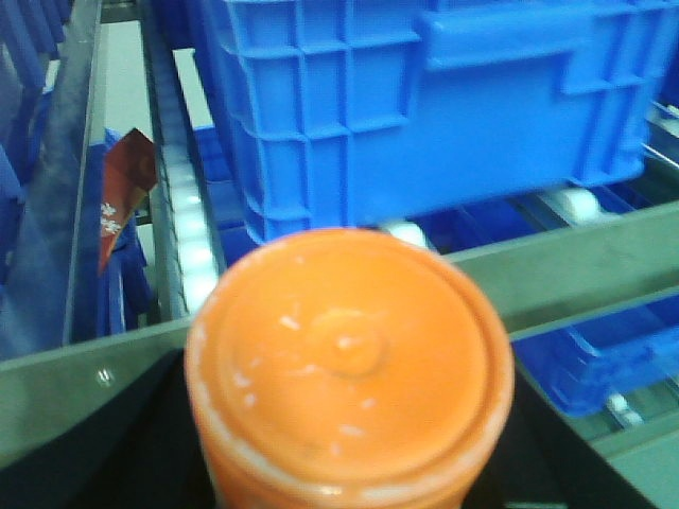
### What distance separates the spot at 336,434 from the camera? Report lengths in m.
0.071 m

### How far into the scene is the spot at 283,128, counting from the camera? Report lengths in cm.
32.1 cm

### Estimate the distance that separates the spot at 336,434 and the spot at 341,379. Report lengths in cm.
0.8 cm

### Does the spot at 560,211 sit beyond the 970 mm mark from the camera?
no

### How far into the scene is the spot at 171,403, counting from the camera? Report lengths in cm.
9.3 cm

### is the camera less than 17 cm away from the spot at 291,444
yes

